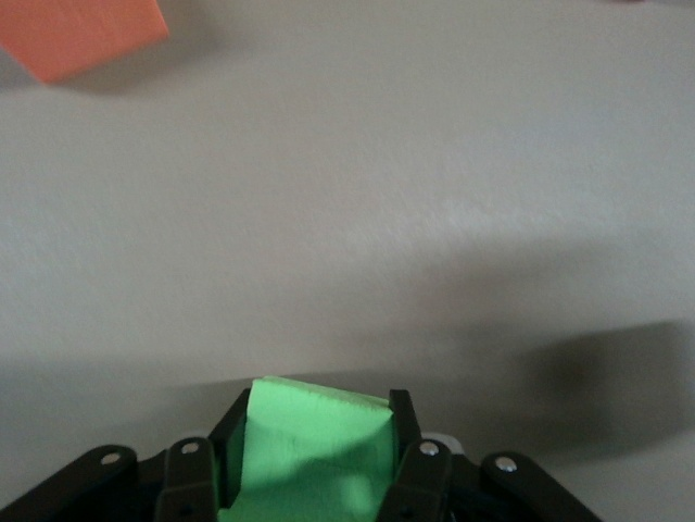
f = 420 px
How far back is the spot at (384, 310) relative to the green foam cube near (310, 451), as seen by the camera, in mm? 72 mm.
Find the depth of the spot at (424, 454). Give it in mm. The depth is 114 mm.
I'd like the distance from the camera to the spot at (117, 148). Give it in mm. Approximately 195 mm.
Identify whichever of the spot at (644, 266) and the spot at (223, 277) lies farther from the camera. Looks like the spot at (644, 266).
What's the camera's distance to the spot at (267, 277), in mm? The camera is 201 mm from the spot at (267, 277).
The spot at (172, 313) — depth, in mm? Depth: 192 mm.
